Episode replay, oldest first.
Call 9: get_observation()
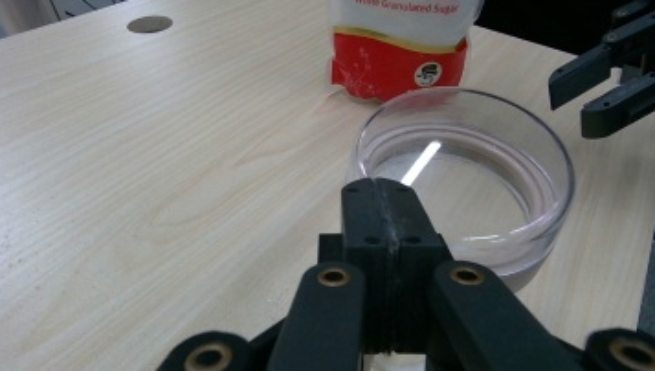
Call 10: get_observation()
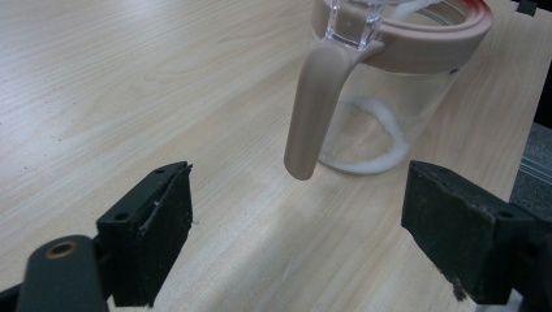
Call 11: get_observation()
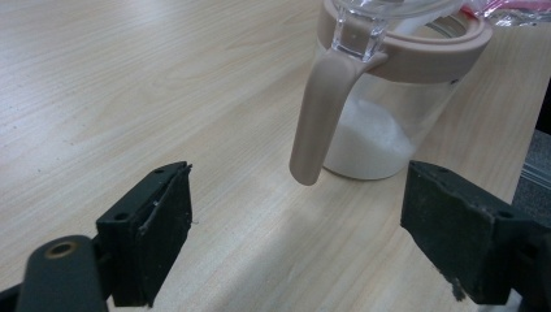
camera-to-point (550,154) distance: 39 in.
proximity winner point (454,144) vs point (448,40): Point (448,40).
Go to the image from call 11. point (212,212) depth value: 6 in.
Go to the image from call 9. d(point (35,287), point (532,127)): 10 in.
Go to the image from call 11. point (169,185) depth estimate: 3 in.
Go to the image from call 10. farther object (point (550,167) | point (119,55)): Point (550,167).
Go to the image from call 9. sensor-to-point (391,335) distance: 3 in.
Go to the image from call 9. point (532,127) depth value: 6 in.
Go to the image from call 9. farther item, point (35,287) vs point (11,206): Point (11,206).
